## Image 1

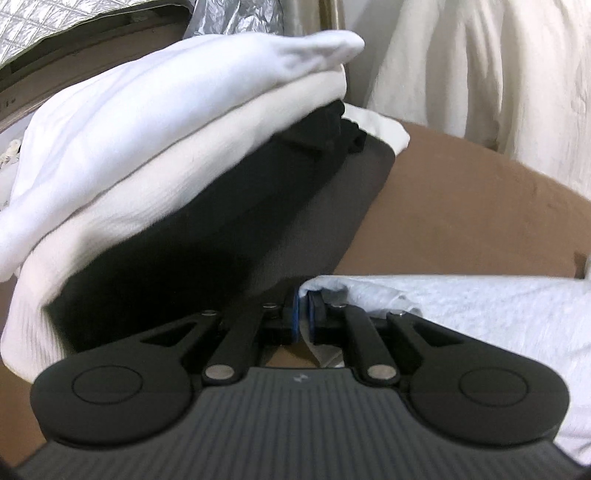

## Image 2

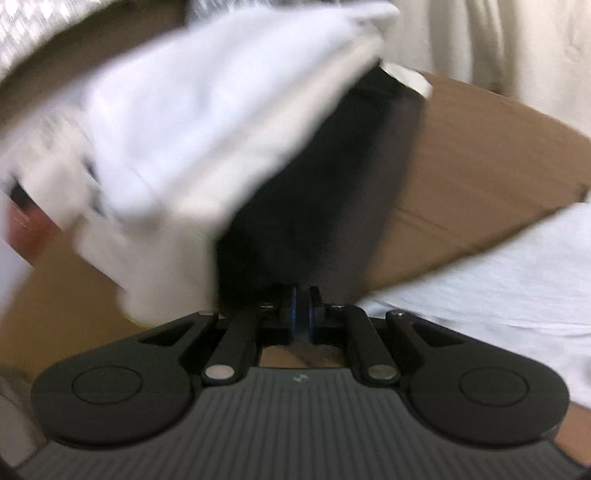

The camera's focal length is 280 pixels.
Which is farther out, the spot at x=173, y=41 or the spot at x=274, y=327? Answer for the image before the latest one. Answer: the spot at x=173, y=41
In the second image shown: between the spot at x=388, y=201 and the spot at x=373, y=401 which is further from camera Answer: the spot at x=388, y=201
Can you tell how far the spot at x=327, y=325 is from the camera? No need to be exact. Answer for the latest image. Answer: 100 mm
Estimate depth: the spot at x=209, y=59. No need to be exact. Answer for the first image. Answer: 139 mm
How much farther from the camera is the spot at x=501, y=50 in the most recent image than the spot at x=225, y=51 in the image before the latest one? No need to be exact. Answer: 273 mm
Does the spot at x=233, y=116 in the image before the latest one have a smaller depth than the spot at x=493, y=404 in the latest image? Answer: no
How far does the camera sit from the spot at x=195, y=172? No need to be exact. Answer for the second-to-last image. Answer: 157 mm
